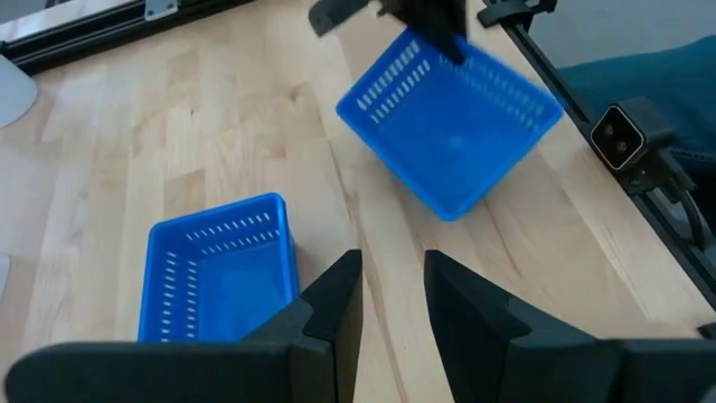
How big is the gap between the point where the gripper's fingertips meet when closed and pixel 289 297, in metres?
0.154

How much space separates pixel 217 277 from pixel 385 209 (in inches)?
6.45

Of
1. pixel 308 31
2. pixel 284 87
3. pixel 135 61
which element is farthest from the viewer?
pixel 135 61

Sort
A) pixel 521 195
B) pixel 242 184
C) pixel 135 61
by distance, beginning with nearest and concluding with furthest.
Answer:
1. pixel 521 195
2. pixel 242 184
3. pixel 135 61

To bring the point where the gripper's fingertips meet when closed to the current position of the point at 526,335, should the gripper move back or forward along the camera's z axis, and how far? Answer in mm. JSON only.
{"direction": "back", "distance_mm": 51}

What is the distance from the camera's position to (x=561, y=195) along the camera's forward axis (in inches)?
12.22

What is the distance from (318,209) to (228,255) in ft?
0.303

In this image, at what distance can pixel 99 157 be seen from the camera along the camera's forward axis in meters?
0.434

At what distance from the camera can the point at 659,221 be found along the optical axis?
0.939ft

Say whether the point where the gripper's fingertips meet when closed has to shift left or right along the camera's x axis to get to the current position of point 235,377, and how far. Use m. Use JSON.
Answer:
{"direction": "left", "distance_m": 0.022}

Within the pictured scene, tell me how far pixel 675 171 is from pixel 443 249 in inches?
7.02

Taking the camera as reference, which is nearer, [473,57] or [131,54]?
[473,57]

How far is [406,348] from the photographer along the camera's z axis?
0.901ft

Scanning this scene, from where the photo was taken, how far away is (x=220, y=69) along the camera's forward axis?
470 millimetres

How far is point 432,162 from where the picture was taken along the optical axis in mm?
331

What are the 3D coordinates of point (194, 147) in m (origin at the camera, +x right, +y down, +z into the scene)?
(-0.191, -0.066, 0.413)

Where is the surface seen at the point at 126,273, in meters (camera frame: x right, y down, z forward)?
(-0.228, 0.067, 0.350)

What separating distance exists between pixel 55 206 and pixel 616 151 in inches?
22.51

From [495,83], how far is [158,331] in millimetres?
319

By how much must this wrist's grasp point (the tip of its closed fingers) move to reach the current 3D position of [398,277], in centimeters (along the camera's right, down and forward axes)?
(2.1, 4.1, 19.2)

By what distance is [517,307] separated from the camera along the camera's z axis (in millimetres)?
69

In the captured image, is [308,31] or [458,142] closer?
[458,142]

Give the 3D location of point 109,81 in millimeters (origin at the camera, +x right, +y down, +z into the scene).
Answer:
(-352, -173, 501)

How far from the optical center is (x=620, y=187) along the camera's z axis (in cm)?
30.5

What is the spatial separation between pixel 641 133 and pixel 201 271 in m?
0.376

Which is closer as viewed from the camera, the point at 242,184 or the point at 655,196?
the point at 655,196

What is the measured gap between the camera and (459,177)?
31.9 cm
